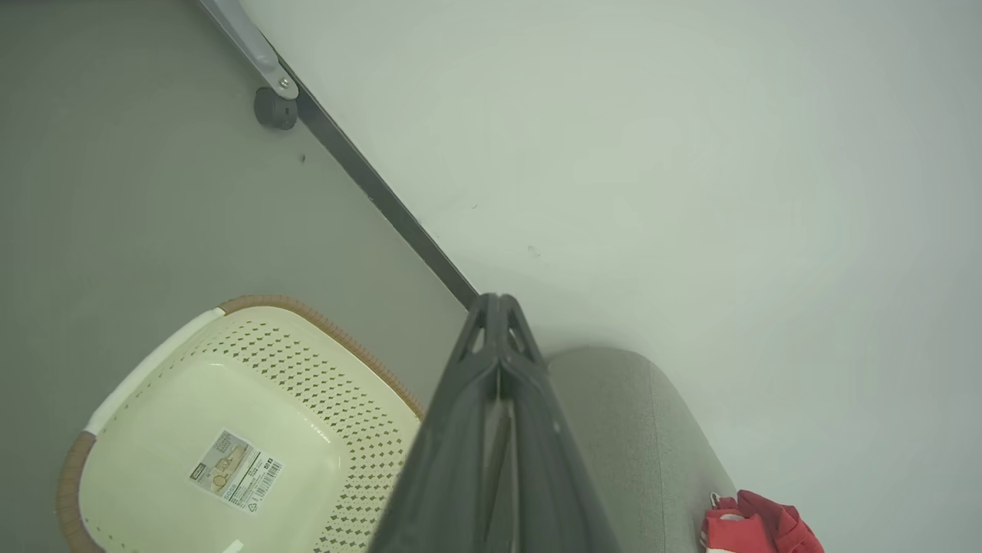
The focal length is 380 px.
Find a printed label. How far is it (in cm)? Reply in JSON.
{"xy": [236, 471], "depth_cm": 40.7}
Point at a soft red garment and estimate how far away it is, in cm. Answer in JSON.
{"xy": [752, 524], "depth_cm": 53.3}
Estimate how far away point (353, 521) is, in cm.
43.9
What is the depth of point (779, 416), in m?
0.819
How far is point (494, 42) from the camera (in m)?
0.507
